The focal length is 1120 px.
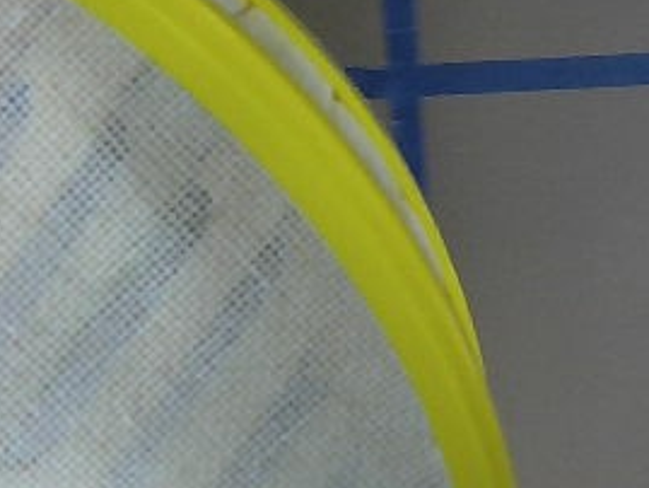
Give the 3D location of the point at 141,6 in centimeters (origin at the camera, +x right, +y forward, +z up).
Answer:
(-2.2, 13.3, 2.8)

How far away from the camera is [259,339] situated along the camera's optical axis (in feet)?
0.621

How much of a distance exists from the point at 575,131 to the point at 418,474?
0.608 ft

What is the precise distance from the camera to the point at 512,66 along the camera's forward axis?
1.101 feet

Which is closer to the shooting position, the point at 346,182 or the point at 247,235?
the point at 346,182

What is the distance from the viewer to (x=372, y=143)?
15.7 centimetres

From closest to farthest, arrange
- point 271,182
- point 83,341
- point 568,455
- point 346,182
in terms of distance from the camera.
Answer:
point 346,182 → point 271,182 → point 83,341 → point 568,455

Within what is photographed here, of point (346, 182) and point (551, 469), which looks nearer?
point (346, 182)

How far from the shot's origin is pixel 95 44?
171mm

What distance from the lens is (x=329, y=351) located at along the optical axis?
18.4cm

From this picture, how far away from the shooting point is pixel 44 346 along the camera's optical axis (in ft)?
0.660

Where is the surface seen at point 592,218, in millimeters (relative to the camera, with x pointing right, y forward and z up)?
(84, 345, 8)

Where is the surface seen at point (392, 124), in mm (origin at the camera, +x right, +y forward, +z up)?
(21, 343, 37)

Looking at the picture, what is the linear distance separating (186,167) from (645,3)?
7.86 inches

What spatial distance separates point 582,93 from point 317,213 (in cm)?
21.5

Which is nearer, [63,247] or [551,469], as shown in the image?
[63,247]

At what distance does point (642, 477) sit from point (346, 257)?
256 millimetres

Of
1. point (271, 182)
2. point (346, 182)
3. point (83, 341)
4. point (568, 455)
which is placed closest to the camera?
point (346, 182)

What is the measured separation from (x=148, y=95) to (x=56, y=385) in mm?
59

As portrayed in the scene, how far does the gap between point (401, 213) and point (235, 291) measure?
49mm

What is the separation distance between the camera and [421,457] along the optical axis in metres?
0.179

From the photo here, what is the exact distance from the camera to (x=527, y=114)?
339 mm

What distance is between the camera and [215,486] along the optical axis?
20.0 centimetres
